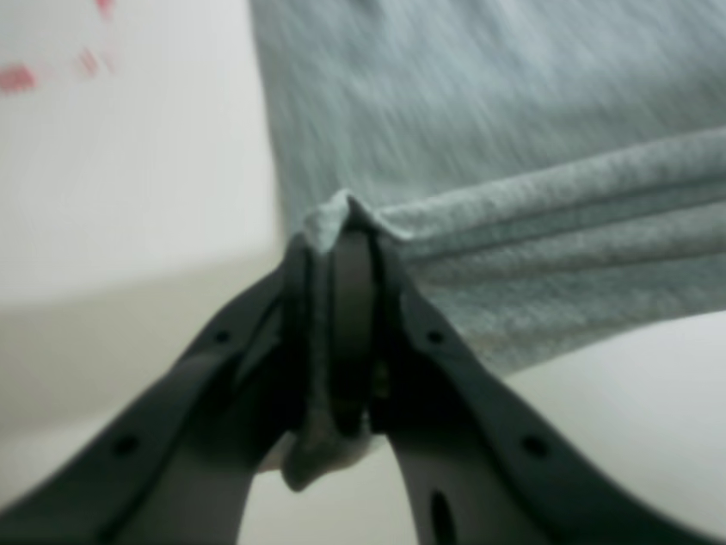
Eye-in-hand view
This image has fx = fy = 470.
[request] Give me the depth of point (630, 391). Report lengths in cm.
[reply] 21.5
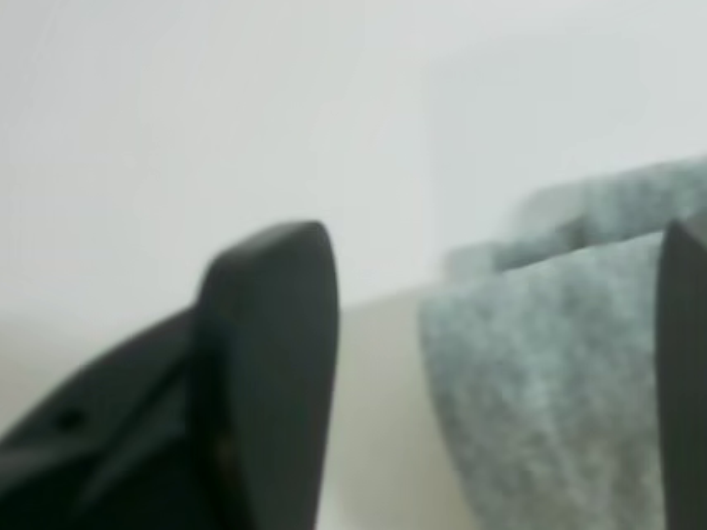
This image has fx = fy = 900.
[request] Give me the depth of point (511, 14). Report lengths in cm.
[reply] 18.4
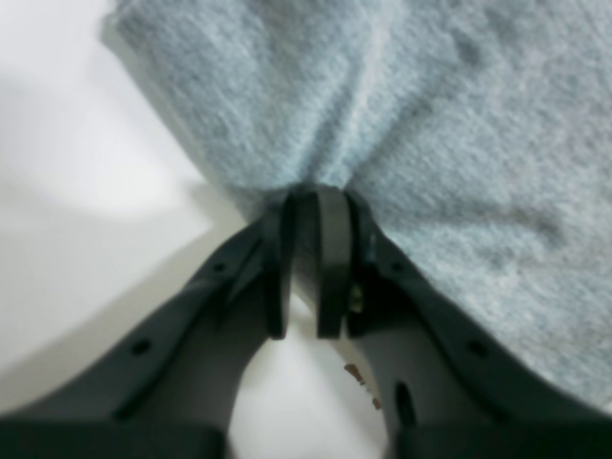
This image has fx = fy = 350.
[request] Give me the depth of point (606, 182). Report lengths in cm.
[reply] 12.3
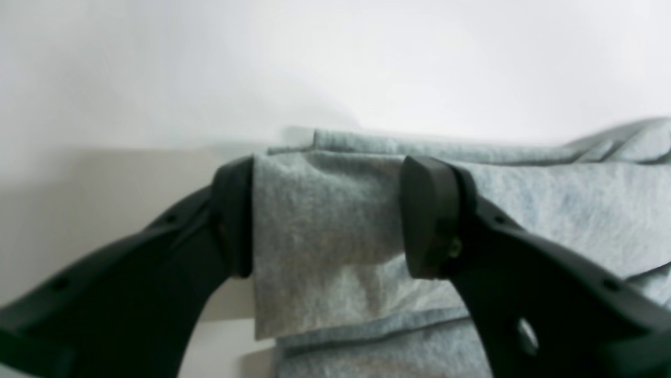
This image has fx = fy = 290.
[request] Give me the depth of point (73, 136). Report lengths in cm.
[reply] 9.9
